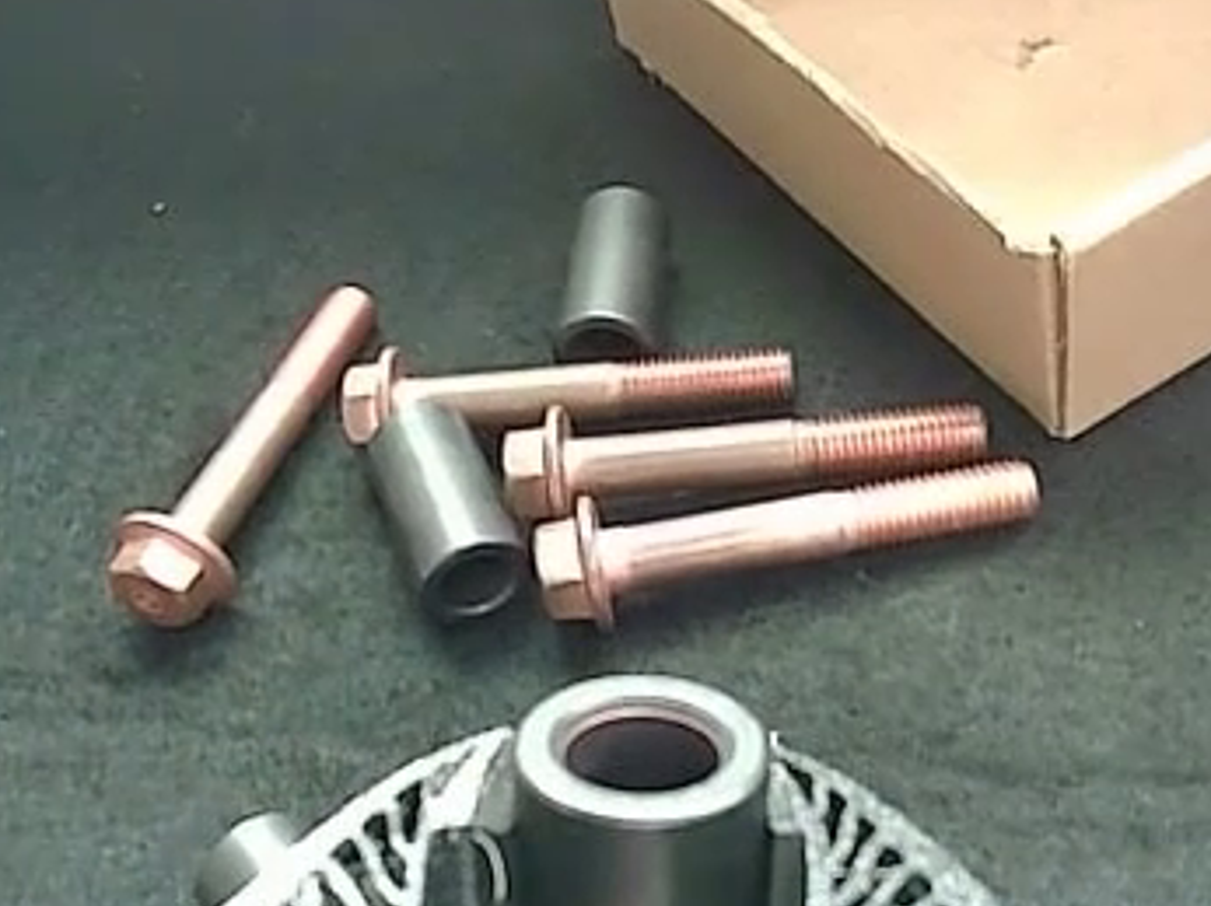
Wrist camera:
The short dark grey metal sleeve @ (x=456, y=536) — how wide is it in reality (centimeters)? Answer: 1.8 centimeters
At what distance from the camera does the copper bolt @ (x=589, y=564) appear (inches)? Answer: 9.4 inches
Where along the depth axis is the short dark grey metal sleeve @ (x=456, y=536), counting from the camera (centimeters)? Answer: 24.5 centimeters
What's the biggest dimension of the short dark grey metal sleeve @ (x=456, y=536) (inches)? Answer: 1.5 inches
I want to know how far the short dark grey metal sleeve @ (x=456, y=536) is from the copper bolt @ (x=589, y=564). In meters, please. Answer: 0.022 meters
